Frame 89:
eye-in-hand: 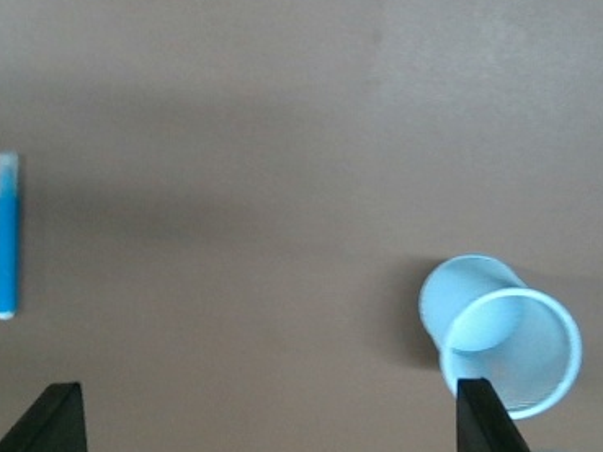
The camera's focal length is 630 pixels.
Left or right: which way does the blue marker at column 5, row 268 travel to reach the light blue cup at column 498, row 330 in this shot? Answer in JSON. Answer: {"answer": "right"}
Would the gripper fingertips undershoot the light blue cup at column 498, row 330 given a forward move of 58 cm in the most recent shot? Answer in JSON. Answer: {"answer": false}
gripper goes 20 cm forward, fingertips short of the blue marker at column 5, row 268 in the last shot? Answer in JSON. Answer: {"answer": true}
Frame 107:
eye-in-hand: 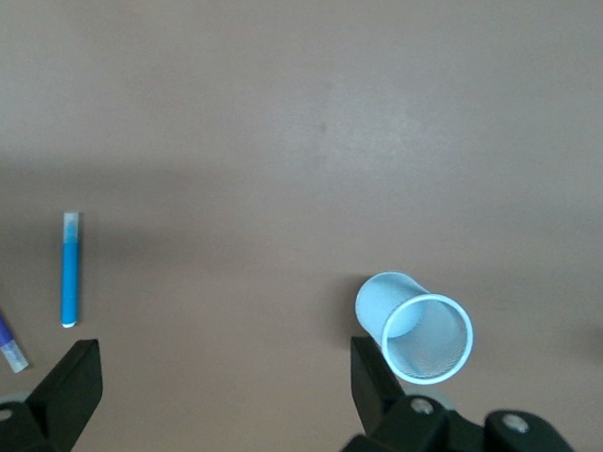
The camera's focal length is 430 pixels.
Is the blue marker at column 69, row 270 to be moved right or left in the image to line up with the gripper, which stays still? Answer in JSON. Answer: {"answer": "right"}
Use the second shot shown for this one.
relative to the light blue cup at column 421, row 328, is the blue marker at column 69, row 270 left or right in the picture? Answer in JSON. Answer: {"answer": "left"}
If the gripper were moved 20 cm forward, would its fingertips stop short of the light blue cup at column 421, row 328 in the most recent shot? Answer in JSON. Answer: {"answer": true}
